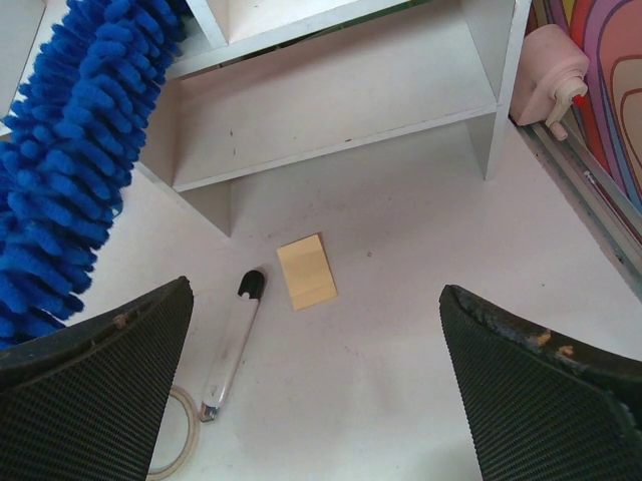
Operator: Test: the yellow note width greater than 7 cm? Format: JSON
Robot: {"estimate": false}
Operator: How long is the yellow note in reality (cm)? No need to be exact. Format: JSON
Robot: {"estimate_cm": 8}
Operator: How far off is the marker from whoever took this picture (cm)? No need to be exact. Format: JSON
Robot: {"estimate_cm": 43}
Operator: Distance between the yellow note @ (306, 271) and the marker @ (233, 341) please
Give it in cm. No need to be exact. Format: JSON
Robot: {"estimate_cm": 11}
